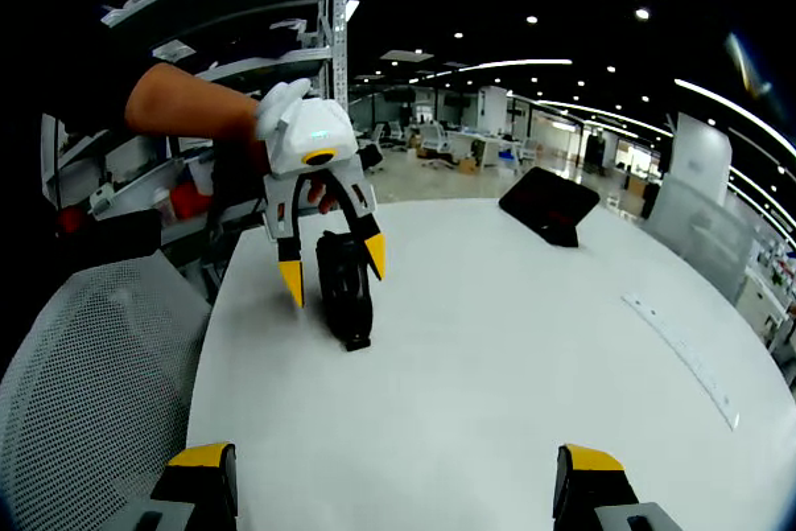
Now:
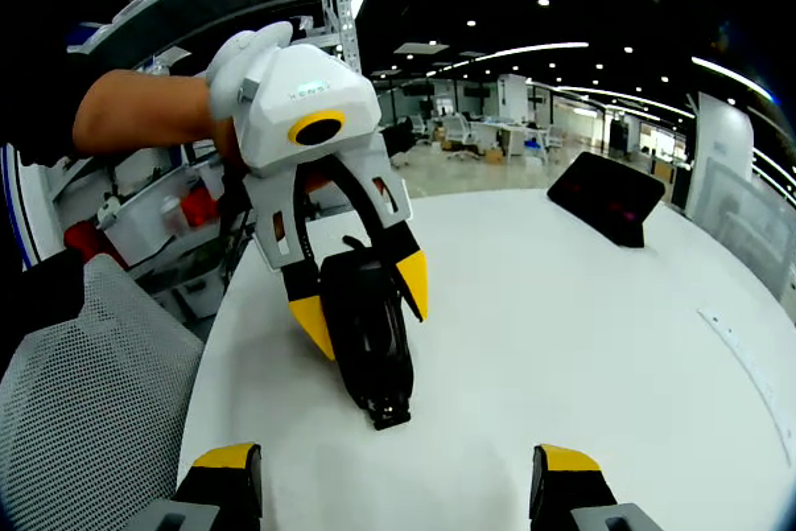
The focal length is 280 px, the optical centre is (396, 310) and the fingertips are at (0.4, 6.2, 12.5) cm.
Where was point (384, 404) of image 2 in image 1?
[353, 332]
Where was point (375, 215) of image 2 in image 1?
[352, 209]
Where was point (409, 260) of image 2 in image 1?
[373, 239]
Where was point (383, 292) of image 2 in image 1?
[356, 257]
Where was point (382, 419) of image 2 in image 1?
[352, 341]
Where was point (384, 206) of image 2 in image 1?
[359, 203]
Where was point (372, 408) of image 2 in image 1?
[342, 336]
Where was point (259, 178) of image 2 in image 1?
[274, 179]
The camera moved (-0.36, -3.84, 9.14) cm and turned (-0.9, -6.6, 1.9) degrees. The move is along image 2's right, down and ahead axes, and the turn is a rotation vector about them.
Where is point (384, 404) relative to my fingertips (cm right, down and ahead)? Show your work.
Match in image 1: (353, 332)
Lens distortion: small
Without the rotation = (353, 332) rotated by (0.9, 6.6, -1.9) degrees = (386, 328)
Shift in y = 328 - 404 = -76 px
Pixels from centre = 328 - 310 = 18 px
Depth = (focal length * move down - pixels from centre * move ahead) / shift = (280 * (-3.84) - 18 * 9.14) / (-76) = (-1075.2 - 164.52) / (-76) = -1239.72 / (-76) = 16.3 cm
Right of the camera ~ -0.8 cm
Down from the camera ~ 5.7 cm
Offset = (right, down, depth) - fingertips = (-0.8, 5.7, 16.3) - (0.4, 6.2, 12.5) = (-1.2, -0.5, 3.8) cm
Would the fingertips close on that exact spot? no
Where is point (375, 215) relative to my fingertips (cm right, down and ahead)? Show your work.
Match in image 1: (352, 209)
Lens distortion: small
Without the rotation = (352, 209) rotated by (0.9, 6.6, -1.9) degrees = (381, 206)
Shift in y = 206 - 215 = -9 px, too small to triangulate
Depth ~ 16.8 cm
Right of the camera ~ -1.3 cm
Down from the camera ~ -5.9 cm
Offset = (right, down, depth) - fingertips = (-1.3, -5.9, 16.8) - (0.4, 6.2, 12.5) = (-1.7, -12.1, 4.3) cm
Would the fingertips close on that exact spot? no
